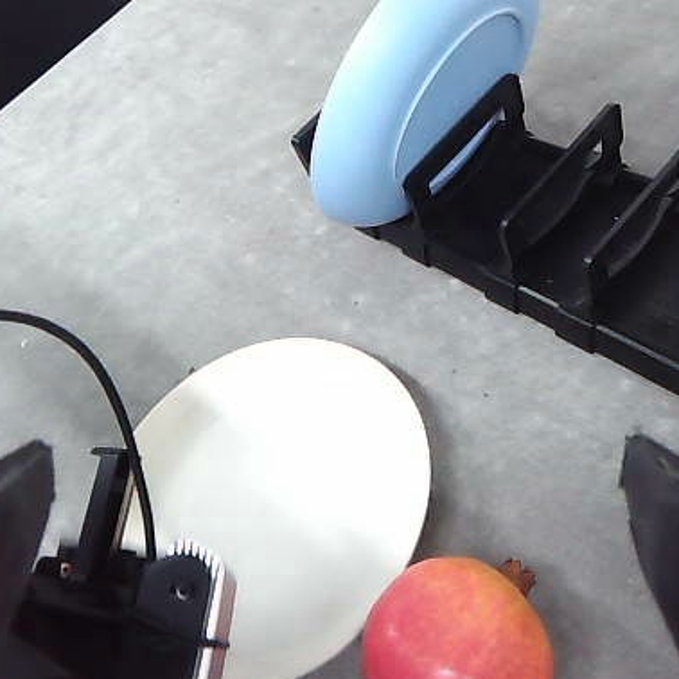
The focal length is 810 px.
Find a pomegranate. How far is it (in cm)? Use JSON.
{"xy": [453, 633], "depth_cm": 32.3}
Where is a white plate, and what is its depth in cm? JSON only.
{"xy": [284, 453], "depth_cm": 48.6}
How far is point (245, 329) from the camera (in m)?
0.564
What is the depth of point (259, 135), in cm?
69.7
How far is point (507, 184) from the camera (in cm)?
54.1
